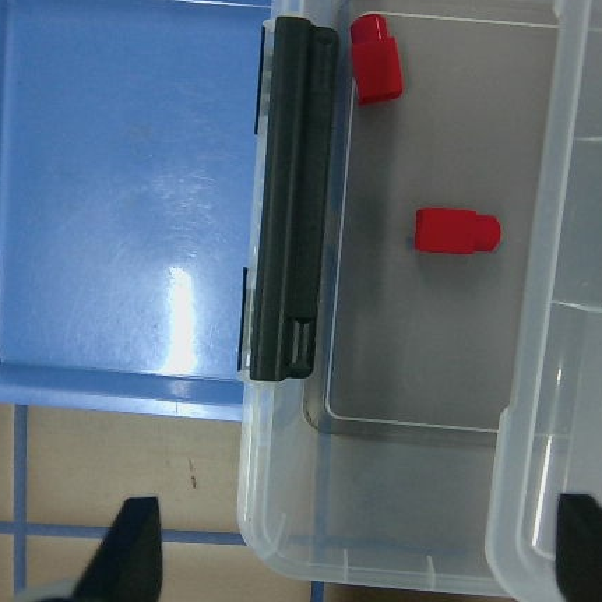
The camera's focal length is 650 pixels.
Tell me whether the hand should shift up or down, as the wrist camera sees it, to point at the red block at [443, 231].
up

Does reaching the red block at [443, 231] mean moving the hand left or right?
right

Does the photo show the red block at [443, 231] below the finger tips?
no

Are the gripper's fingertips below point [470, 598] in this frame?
no

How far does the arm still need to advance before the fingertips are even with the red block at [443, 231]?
0.300 m

